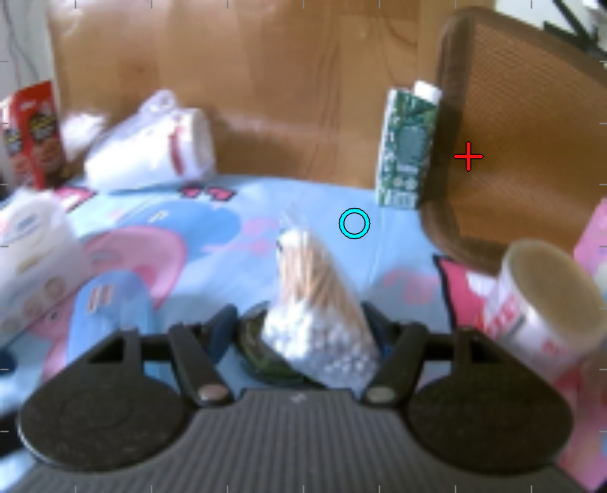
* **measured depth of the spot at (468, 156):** 26.6 cm
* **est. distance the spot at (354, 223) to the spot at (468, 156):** 16.8 cm
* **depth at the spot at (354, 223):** 24.4 cm
